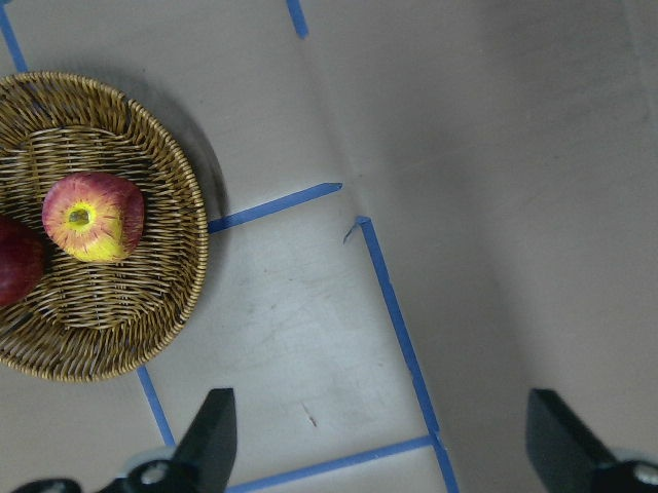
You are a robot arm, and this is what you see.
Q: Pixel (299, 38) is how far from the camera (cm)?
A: 38.0 cm.
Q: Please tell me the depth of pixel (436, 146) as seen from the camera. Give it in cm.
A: The camera is 38.7 cm from pixel (436, 146).
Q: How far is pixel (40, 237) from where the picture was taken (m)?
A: I'd estimate 0.410 m.
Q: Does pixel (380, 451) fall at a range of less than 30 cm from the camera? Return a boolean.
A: false
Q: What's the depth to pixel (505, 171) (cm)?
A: That's 38.6 cm.
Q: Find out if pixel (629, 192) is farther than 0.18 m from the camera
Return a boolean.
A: true
